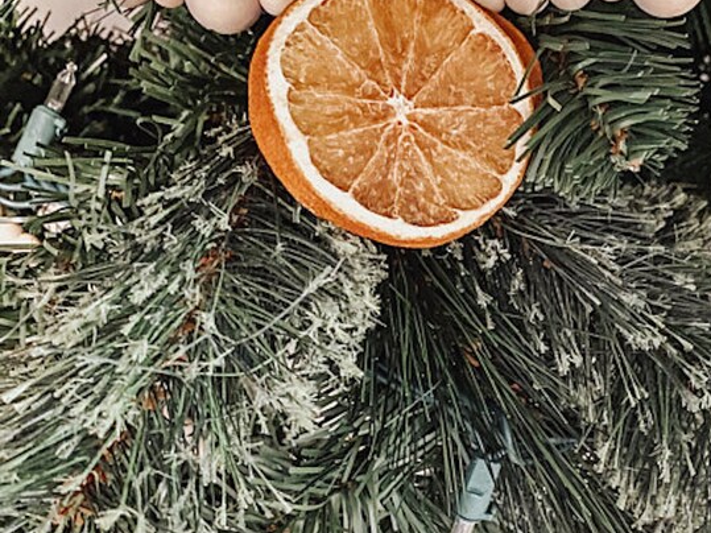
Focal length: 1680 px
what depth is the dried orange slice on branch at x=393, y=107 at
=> Approximately 38.4 cm.
